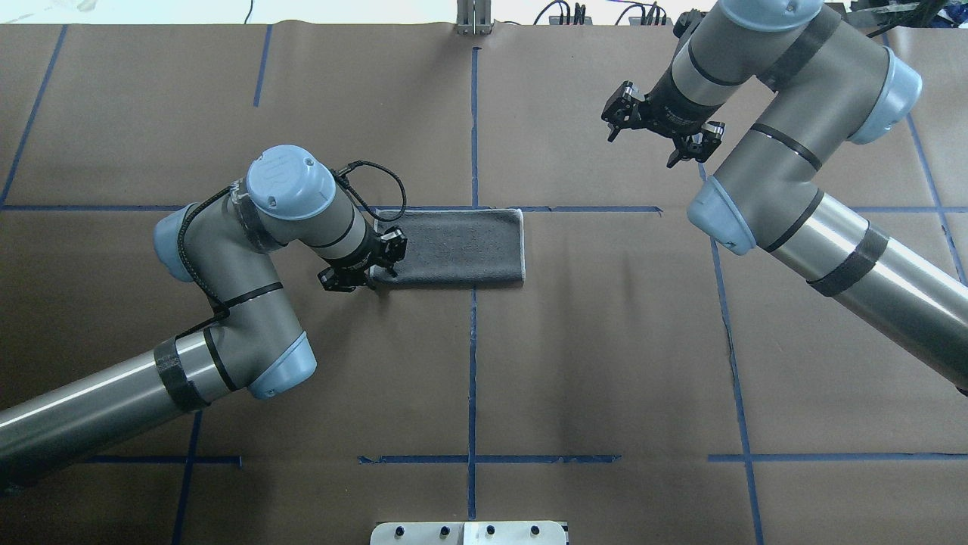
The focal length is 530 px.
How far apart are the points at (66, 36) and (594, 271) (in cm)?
110.2
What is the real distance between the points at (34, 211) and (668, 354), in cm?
106.8
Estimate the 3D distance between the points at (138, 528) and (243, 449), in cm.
15.8
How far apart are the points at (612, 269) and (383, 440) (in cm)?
44.3
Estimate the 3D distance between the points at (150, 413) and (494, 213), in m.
0.56
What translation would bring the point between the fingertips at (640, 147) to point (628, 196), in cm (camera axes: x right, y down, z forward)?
2.2, 4.8, 14.5
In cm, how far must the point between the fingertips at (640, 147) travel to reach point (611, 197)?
15.6
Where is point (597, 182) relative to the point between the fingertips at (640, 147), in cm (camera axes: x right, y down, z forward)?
-2.7, 2.2, 16.3
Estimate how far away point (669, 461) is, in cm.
75.8
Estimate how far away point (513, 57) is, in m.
1.02
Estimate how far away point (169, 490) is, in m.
0.73
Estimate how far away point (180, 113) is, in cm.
96.8
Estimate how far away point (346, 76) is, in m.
0.99
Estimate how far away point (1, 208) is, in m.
0.89
